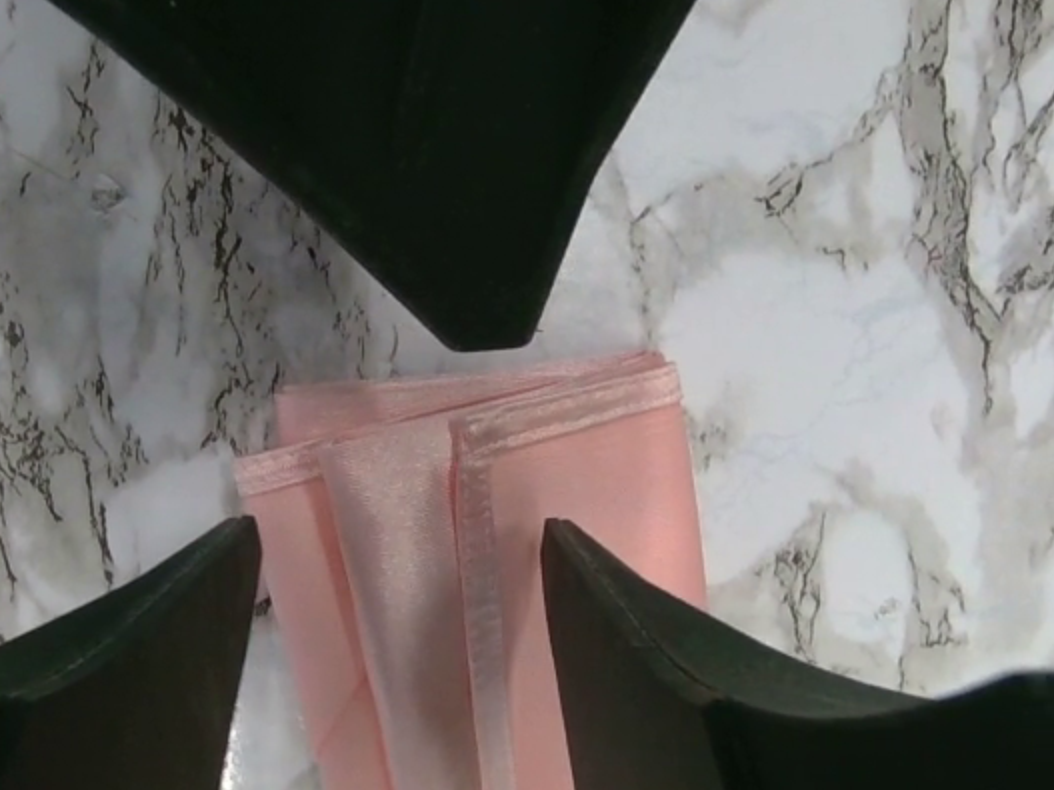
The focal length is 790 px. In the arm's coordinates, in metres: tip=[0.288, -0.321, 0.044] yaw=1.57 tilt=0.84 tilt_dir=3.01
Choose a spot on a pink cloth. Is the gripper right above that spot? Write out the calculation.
Pink cloth: pixel (407, 495)
Where the gripper would land: (393, 538)
Error right in the image ≈ 0.002 m
Error up in the image ≈ 0.009 m
Image right, in the arm's axes = (cos(yaw), sin(yaw)) = (cos(1.57), sin(1.57)) = (0.001, 1.000)
Image up, in the arm's axes = (-sin(yaw), cos(yaw)) = (-1.000, 0.001)
Move = error right × image right + error up × image up = 0.002 × (0.001, 1.000) + 0.009 × (-1.000, 0.001) = (-0.009, 0.002) m
New position = tip + move = (0.288, -0.321) + (-0.009, 0.002) = (0.279, -0.319) m
Distance to move = √((-0.009)² + 0.002²) = 0.009 m
Lined up (within 0.02 m)? 0.009 < 0.02, so yes
